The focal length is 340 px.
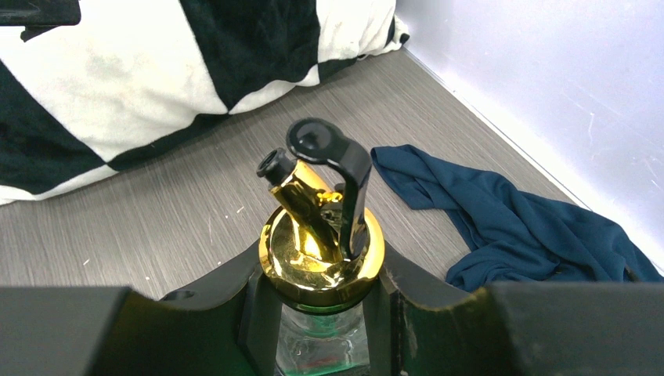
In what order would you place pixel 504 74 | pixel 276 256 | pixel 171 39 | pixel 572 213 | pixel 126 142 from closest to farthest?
pixel 276 256, pixel 171 39, pixel 126 142, pixel 572 213, pixel 504 74

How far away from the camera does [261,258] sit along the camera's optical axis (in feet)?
0.326

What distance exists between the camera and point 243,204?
402 mm

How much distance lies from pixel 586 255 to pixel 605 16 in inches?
9.75

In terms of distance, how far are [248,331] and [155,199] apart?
37.1 centimetres

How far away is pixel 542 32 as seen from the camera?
402 millimetres

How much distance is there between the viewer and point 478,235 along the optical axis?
0.387 m

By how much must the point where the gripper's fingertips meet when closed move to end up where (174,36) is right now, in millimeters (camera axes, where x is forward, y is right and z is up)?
(164, -140, 163)

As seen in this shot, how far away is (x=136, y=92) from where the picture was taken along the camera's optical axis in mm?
323

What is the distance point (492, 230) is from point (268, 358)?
0.334 m

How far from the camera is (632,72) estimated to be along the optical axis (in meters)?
0.348

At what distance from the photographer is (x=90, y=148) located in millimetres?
348

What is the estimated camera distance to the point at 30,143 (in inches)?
12.44

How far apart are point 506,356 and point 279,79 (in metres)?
0.429

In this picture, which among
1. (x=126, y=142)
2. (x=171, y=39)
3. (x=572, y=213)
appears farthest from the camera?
(x=572, y=213)

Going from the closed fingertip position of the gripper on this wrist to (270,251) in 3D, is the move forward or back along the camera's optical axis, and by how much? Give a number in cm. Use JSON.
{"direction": "back", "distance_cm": 5.2}

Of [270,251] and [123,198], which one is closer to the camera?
[270,251]

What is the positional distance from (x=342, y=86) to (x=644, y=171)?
1.279 feet

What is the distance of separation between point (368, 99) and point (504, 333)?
1.652 feet

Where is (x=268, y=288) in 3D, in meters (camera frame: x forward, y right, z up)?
(0.103, -0.018, -0.029)

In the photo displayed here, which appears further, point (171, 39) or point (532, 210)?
point (532, 210)

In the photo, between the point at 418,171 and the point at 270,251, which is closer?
the point at 270,251

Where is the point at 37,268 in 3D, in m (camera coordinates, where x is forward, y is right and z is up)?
(0.346, -0.299, -0.079)

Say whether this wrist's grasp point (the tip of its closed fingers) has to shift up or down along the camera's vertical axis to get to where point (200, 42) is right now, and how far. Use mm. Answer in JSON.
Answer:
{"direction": "up", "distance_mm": 164}

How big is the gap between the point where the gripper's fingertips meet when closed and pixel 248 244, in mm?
243

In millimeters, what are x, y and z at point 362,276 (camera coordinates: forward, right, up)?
(90, 9, -22)

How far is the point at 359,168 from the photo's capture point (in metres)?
0.072
